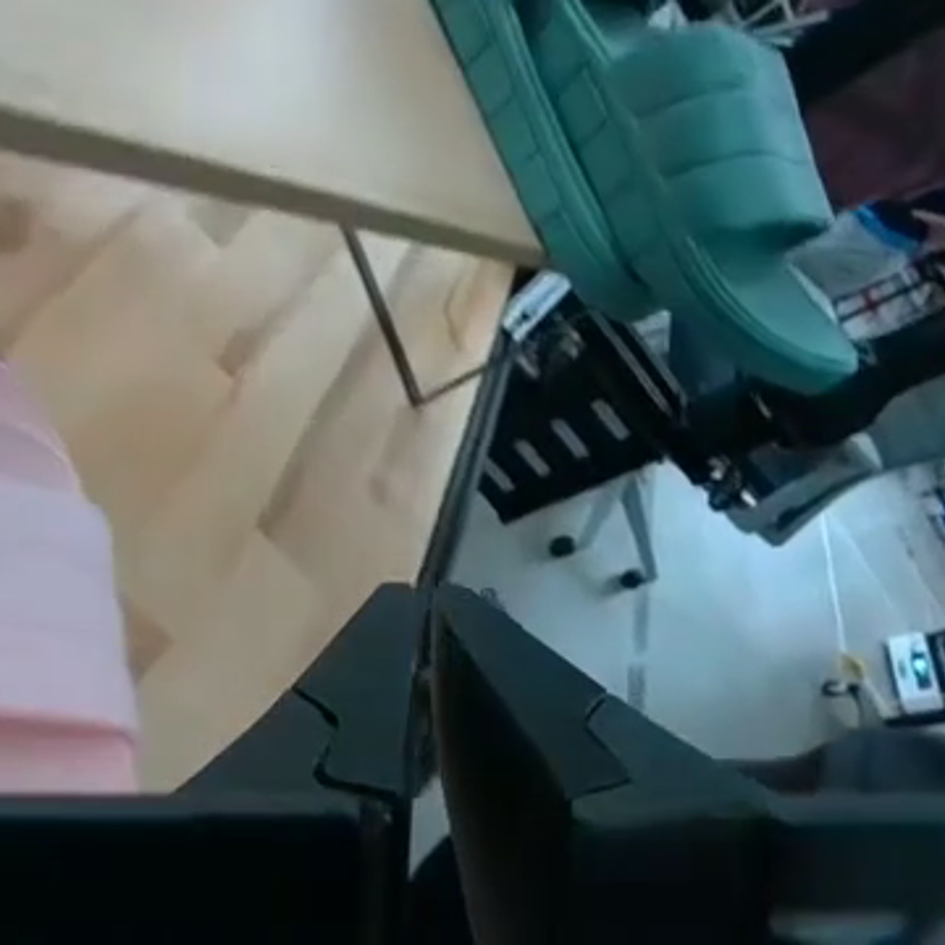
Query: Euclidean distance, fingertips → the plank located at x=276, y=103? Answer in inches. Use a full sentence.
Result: From the fingertips, the distance to the plank located at x=276, y=103 comes to 7.2 in.
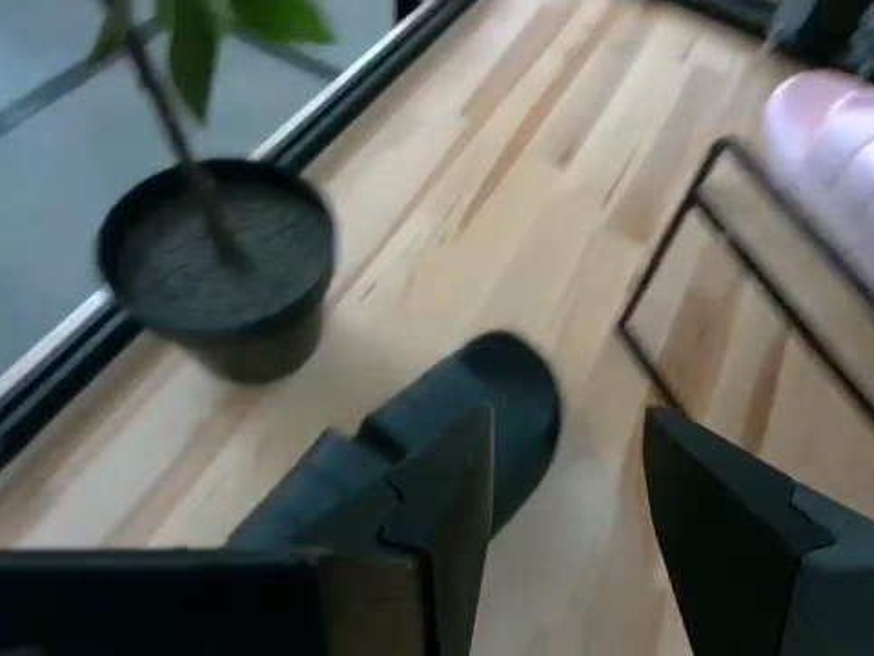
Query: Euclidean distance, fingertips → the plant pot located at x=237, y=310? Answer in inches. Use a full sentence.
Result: From the fingertips, the distance to the plant pot located at x=237, y=310 comes to 10.5 in.
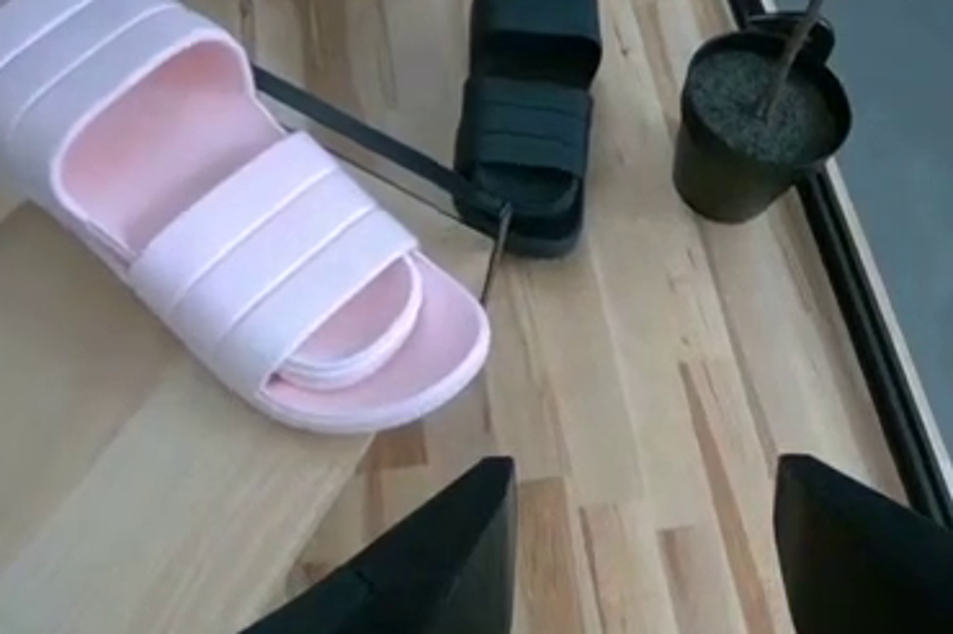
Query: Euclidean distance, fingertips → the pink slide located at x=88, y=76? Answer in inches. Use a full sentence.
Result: From the fingertips, the distance to the pink slide located at x=88, y=76 comes to 12.1 in.
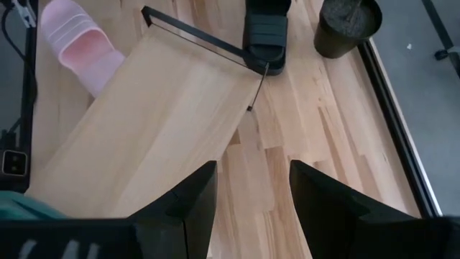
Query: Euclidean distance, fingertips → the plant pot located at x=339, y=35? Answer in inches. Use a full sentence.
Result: From the fingertips, the distance to the plant pot located at x=339, y=35 comes to 17.2 in.
